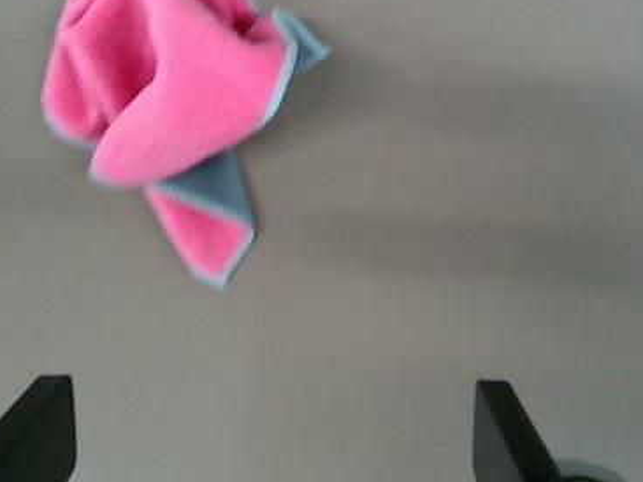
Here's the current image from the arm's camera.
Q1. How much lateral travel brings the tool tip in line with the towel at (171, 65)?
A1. Left: 58 mm

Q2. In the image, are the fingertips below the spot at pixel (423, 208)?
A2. Yes

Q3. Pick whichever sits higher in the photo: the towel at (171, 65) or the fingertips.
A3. The towel at (171, 65)

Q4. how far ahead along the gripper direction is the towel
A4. 156 mm

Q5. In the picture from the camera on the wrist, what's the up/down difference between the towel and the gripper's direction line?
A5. Up: 79 mm

